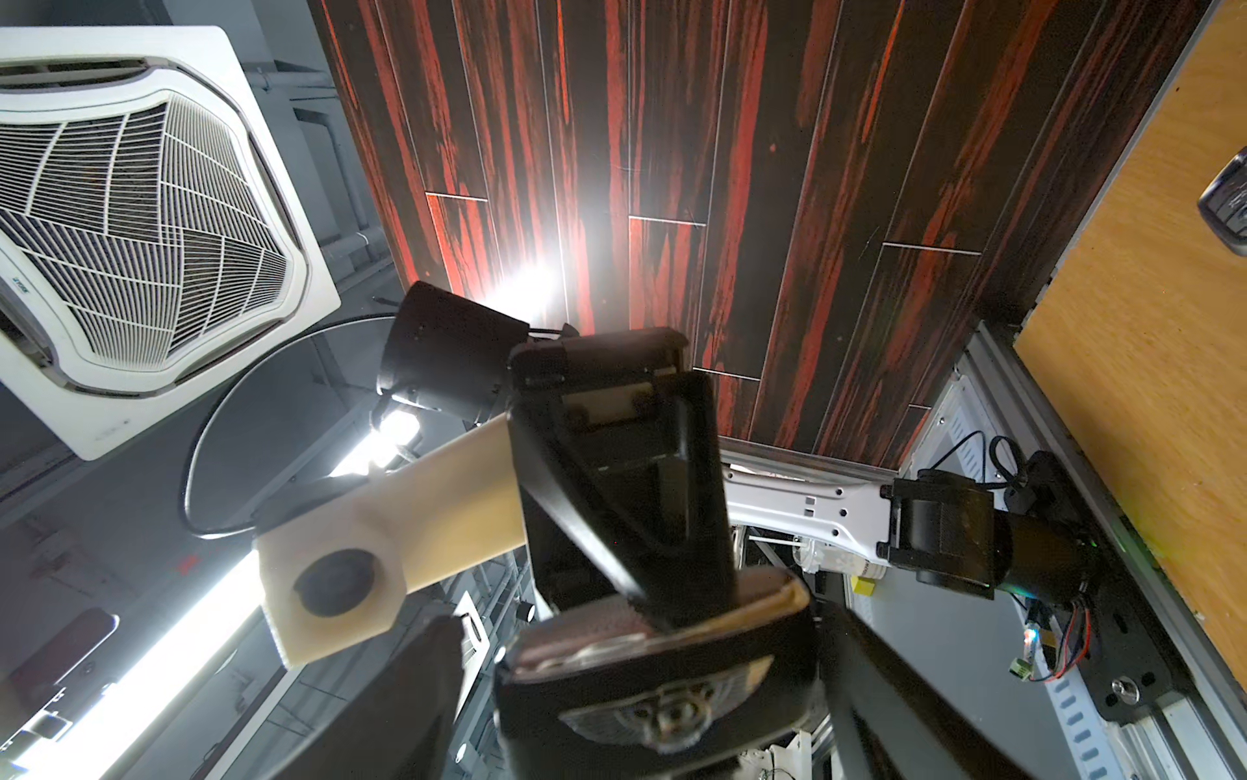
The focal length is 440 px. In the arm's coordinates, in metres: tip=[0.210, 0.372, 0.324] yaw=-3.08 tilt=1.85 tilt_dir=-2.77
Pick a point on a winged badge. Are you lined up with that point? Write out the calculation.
Winged badge: pixel (664, 721)
Spot straight below the gripper: (634, 635)
Gap right in the picture ≈ -0.015 m (measured in the arm's xy plane; from this camera angle, the point appears right of the landing spot)
Gap up in the picture ≈ -0.008 m
Picture right, in the arm's axes = (cos(yaw), sin(yaw)) = (cos(-3.08), sin(-3.08)) = (-0.998, -0.062)
Picture up, in the arm's axes = (-sin(yaw), cos(yaw)) = (0.062, -0.998)
Move = gap right × picture right + gap up × picture up = -0.015 × (-0.998, -0.062) + (-0.008) × (0.062, -0.998) = (0.014, 0.009) m
Goal = tip + move = (0.210, 0.372) + (0.014, 0.009) = (0.224, 0.381) m
Distance to move = √(0.014² + 0.009²) = 0.017 m
Lined up (within 0.02 m)? 0.017 < 0.02, so yes
